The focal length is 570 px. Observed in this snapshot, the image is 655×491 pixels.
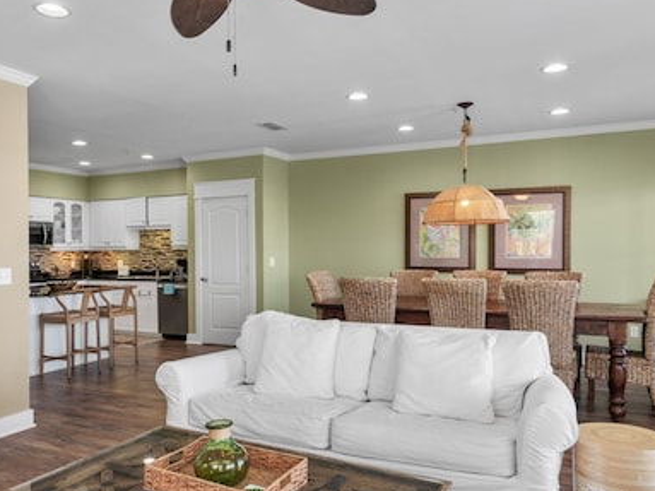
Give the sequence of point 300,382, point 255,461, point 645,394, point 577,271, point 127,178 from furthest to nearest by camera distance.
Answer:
point 127,178
point 577,271
point 645,394
point 300,382
point 255,461

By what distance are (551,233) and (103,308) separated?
5.00m

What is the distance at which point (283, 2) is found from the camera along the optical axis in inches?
116

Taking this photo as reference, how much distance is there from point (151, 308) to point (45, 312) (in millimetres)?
2529

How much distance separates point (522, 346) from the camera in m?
3.02

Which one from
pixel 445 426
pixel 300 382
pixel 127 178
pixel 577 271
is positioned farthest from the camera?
pixel 127 178

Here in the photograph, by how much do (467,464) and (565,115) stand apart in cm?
427

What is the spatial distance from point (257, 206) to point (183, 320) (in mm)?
1998

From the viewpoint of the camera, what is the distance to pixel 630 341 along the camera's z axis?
20.2 ft

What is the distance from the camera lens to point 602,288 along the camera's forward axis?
6346mm

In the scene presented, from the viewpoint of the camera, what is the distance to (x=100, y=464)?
213 centimetres

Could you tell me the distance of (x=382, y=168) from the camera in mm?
7384

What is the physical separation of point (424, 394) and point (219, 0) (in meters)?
2.07

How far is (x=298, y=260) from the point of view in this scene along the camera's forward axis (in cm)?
787

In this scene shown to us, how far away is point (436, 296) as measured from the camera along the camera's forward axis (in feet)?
14.7

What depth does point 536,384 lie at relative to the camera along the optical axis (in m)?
2.81

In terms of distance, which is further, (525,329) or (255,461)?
(525,329)

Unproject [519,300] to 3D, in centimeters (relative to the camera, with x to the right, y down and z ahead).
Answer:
(139, 40, 429)

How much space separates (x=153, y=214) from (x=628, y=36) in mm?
6757

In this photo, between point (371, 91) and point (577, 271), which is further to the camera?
point (577, 271)

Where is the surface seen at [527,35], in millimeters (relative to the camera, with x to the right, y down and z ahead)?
(1200, -1271, 3525)

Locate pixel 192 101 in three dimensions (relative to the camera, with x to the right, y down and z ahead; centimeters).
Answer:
(-119, -126, 493)

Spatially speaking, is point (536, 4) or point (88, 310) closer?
point (536, 4)
